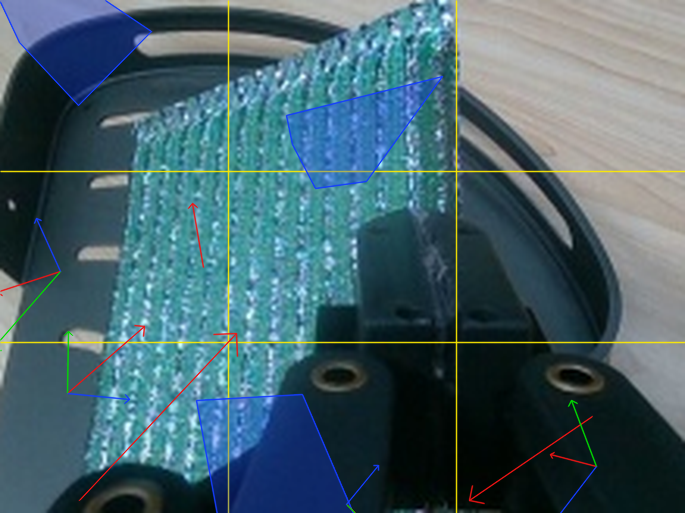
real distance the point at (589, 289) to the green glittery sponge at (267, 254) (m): 0.11
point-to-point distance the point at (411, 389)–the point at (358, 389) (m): 0.01
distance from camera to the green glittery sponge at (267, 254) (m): 0.14
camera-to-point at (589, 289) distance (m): 0.21
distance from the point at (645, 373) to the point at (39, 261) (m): 0.25
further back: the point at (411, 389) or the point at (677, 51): point at (677, 51)
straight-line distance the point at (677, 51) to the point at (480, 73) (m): 0.08
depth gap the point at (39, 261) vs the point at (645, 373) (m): 0.09
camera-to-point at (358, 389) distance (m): 0.07
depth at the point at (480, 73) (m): 0.30
